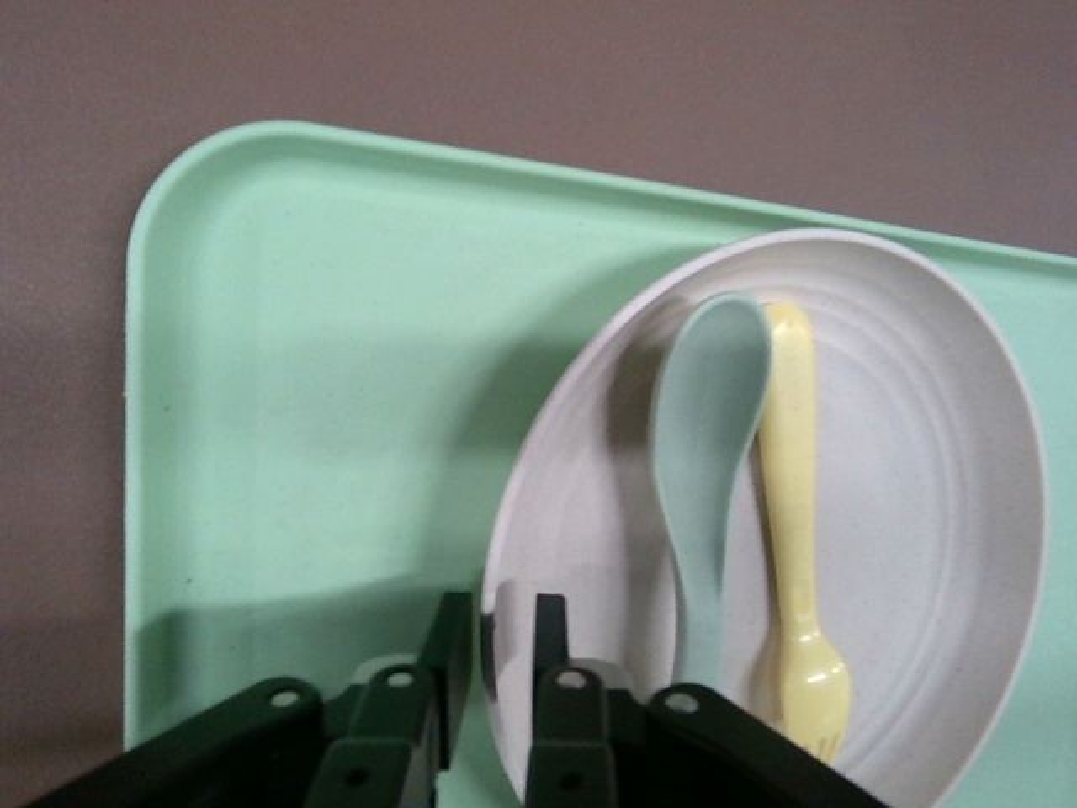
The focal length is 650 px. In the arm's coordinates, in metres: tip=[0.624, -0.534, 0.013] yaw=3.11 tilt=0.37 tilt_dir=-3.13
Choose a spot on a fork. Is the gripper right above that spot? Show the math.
Fork: at (813, 674)
Where the gripper would land: (502, 657)
Offset right in the image ≈ 0.095 m
Offset up in the image ≈ -0.020 m
Image right, in the arm's axes = (cos(yaw), sin(yaw)) = (cos(3.11), sin(3.11)) = (-1.000, 0.032)
Image up, in the arm's axes = (-sin(yaw), cos(yaw)) = (-0.032, -1.000)
Move = offset right × image right + offset up × image up = 0.095 × (-1.000, 0.032) + (-0.020) × (-0.032, -1.000) = (-0.094, 0.023) m
New position = tip + move = (0.624, -0.534) + (-0.094, 0.023) = (0.530, -0.511) m
Length of the move = √((-0.094)² + 0.023²) = 0.097 m
Lined up (within 0.02 m)? 0.097 ≥ 0.02, so no
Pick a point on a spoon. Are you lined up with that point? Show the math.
Spoon: at (716, 369)
Where the gripper would land: (502, 657)
Offset right in the image ≈ 0.050 m
Offset up in the image ≈ 0.072 m
Image right, in the arm's axes = (cos(yaw), sin(yaw)) = (cos(3.11), sin(3.11)) = (-1.000, 0.032)
Image up, in the arm's axes = (-sin(yaw), cos(yaw)) = (-0.032, -1.000)
Move = offset right × image right + offset up × image up = 0.050 × (-1.000, 0.032) + 0.072 × (-0.032, -1.000) = (-0.052, -0.070) m
New position = tip + move = (0.624, -0.534) + (-0.052, -0.070) = (0.572, -0.604) m
Length of the move = √((-0.052)² + (-0.070)²) = 0.087 m
Lined up (within 0.02 m)? 0.087 ≥ 0.02, so no
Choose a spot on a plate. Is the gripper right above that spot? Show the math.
Plate: at (933, 500)
Where the gripper would land: (502, 657)
Offset right in the image ≈ 0.143 m
Offset up in the image ≈ 0.028 m
Image right, in the arm's axes = (cos(yaw), sin(yaw)) = (cos(3.11), sin(3.11)) = (-1.000, 0.032)
Image up, in the arm's axes = (-sin(yaw), cos(yaw)) = (-0.032, -1.000)
Move = offset right × image right + offset up × image up = 0.143 × (-1.000, 0.032) + 0.028 × (-0.032, -1.000) = (-0.144, -0.023) m
New position = tip + move = (0.624, -0.534) + (-0.144, -0.023) = (0.480, -0.557) m
Length of the move = √((-0.144)² + (-0.023)²) = 0.146 m
Lined up (within 0.02 m)? 0.146 ≥ 0.02, so no
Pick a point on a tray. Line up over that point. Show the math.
Tray: at (360, 310)
Where the gripper would land: (502, 657)
Offset right in the image ≈ -0.031 m
Offset up in the image ≈ 0.087 m
Image right, in the arm's axes = (cos(yaw), sin(yaw)) = (cos(3.11), sin(3.11)) = (-1.000, 0.032)
Image up, in the arm's axes = (-sin(yaw), cos(yaw)) = (-0.032, -1.000)
Move = offset right × image right + offset up × image up = -0.031 × (-1.000, 0.032) + 0.087 × (-0.032, -1.000) = (0.028, -0.088) m
New position = tip + move = (0.624, -0.534) + (0.028, -0.088) = (0.652, -0.622) m
Length of the move = √(0.028² + (-0.088)²) = 0.092 m
Lined up before the move (within 0.02 m)? 0.092 ≥ 0.02, so no
